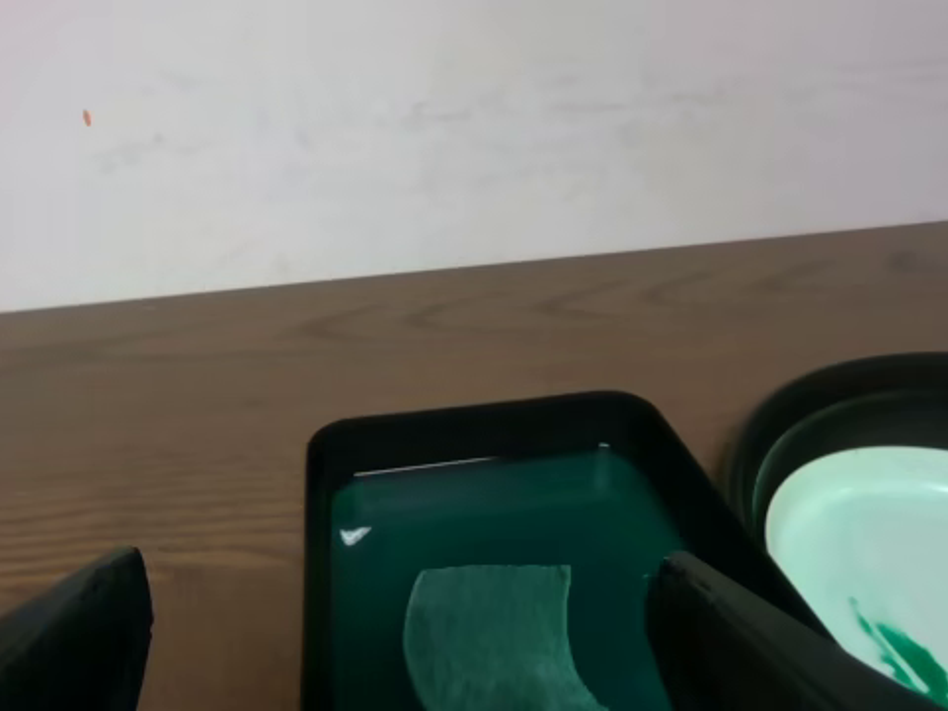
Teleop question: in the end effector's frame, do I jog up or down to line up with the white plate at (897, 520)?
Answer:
Down.
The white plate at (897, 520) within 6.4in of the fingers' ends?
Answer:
Nope.
